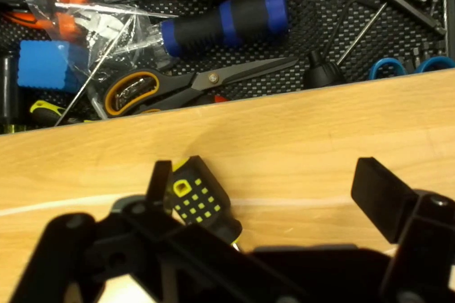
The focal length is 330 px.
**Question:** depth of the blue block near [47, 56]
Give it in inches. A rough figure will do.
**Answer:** About 12 inches.

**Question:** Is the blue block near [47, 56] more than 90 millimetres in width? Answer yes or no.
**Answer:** No.

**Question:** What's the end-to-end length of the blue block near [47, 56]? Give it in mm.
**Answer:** About 69 millimetres.

